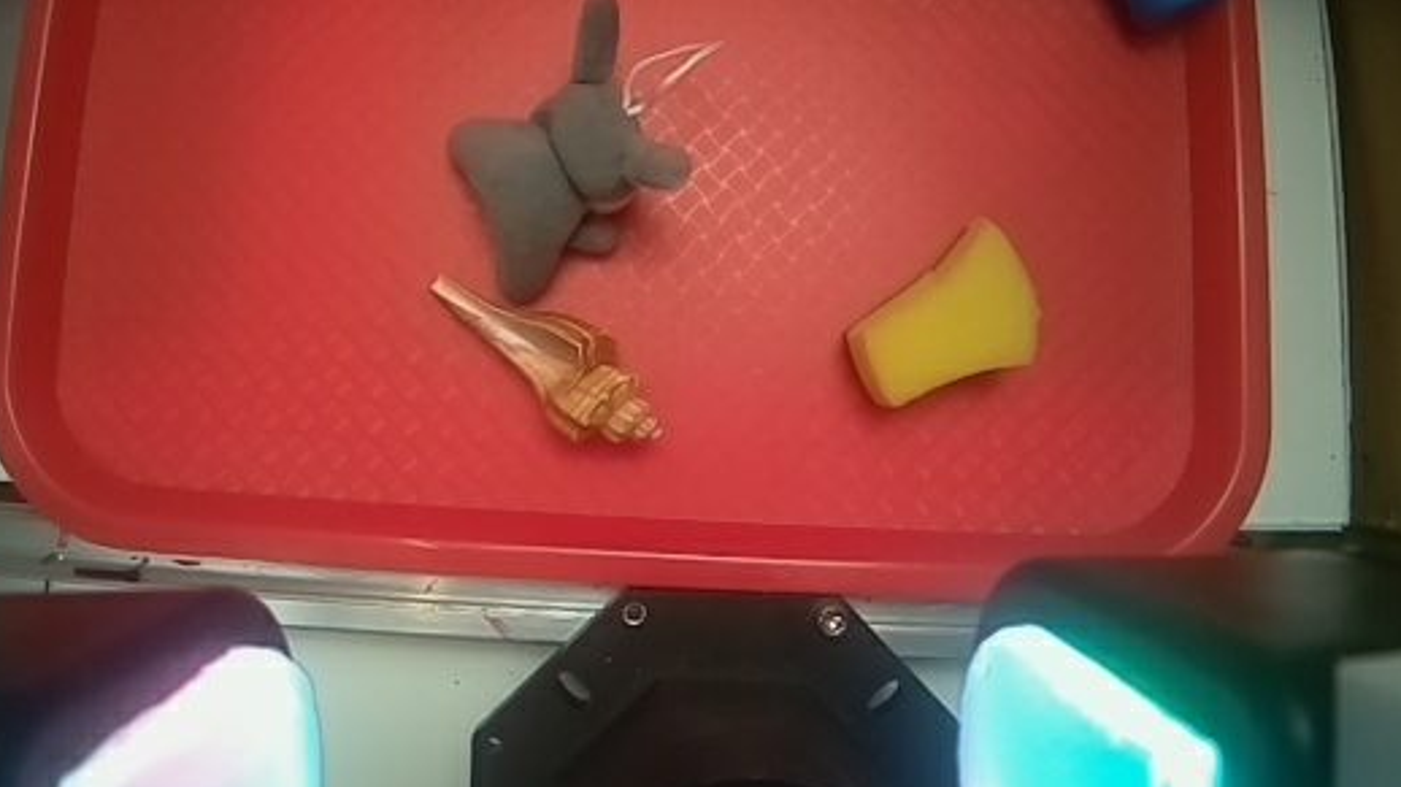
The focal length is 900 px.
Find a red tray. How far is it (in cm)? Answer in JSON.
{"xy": [90, 193], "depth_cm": 30.0}
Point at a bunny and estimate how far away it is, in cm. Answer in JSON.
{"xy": [561, 163], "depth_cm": 27.5}
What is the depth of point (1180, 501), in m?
0.287
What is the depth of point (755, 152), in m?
0.303
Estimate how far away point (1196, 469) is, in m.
0.288
